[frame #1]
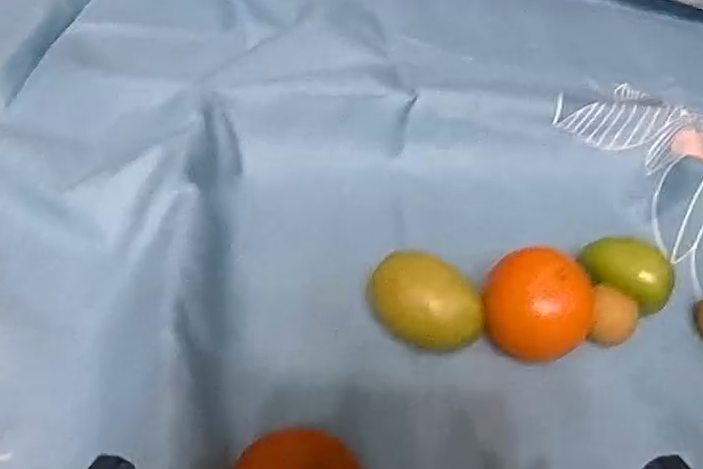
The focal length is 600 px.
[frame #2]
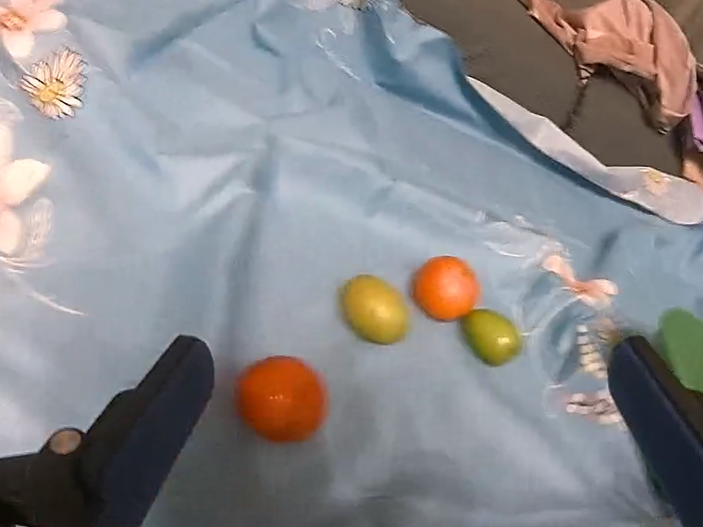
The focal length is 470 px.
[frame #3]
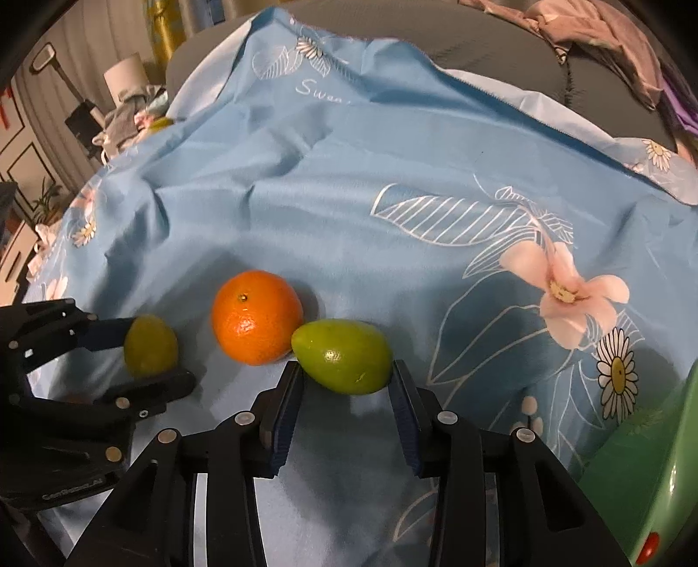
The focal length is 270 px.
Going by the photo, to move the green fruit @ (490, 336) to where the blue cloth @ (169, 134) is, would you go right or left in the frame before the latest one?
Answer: Left.
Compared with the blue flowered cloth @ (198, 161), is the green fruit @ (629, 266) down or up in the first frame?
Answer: Down.
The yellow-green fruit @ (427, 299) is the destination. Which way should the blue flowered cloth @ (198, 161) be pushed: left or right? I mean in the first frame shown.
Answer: Right.
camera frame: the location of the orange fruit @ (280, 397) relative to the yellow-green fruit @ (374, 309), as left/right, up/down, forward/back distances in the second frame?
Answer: Left: 3.4 cm, then down: 2.3 cm, then back: 8.3 cm.
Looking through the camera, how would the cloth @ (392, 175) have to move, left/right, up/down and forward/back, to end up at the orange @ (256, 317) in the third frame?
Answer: Left: 7.4 cm, then down: 10.6 cm, then back: 8.8 cm.
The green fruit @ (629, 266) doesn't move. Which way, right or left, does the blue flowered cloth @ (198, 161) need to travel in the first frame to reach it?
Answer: Right.
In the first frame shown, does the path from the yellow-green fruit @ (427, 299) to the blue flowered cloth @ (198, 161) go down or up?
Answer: Up.
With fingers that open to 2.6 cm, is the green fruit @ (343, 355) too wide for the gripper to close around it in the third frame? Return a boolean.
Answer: True
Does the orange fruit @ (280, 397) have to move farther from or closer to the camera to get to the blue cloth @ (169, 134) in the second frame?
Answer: Farther.
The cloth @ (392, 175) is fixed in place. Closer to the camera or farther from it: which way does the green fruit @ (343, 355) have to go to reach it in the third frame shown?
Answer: Farther.
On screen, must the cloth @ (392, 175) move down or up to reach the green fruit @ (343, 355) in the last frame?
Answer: Down.
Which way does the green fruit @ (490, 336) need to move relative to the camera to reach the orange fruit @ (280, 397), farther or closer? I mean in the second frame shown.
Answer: Closer.
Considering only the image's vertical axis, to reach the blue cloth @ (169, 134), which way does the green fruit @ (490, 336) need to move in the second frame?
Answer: Up.
